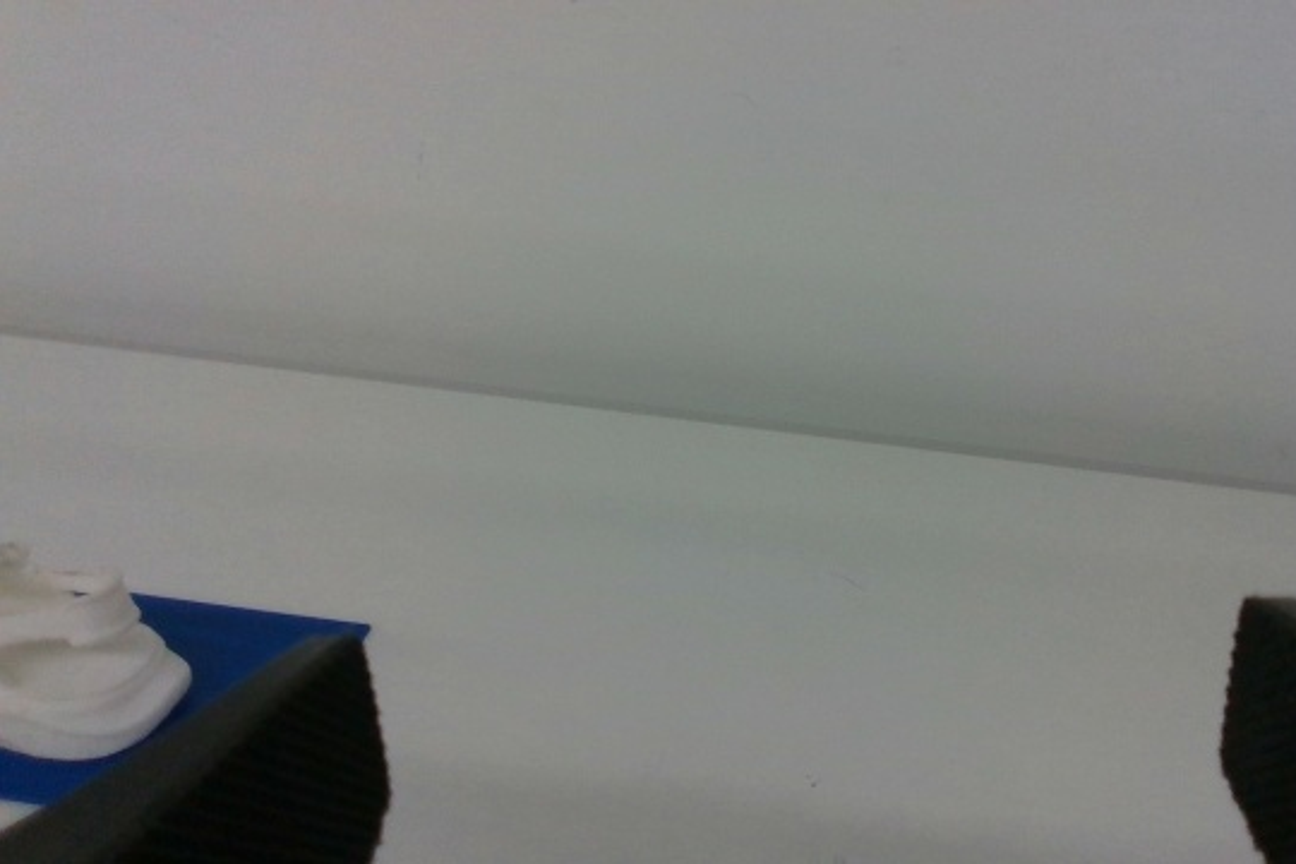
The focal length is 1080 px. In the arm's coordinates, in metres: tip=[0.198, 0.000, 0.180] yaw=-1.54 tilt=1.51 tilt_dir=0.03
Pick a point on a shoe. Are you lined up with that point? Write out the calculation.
Shoe: at (75, 680)
Going straight down, the gripper lands: below the image
Gap right in the image ≈ -0.203 m
Gap up in the image ≈ 0.178 m
Image right, in the arm's axes = (cos(yaw), sin(yaw)) = (cos(-1.54), sin(-1.54)) = (0.031, -1.000)
Image up, in the arm's axes = (-sin(yaw), cos(yaw)) = (1.000, 0.031)
Move = gap right × image right + gap up × image up = -0.203 × (0.031, -1.000) + 0.178 × (1.000, 0.031) = (0.172, 0.209) m
Target = tip + move = (0.198, 0.000) + (0.172, 0.209) = (0.370, 0.209) m
Distance to move = √(0.172² + 0.209²) = 0.271 m
Lined up (within 0.02 m)? 0.271 ≥ 0.02, so no
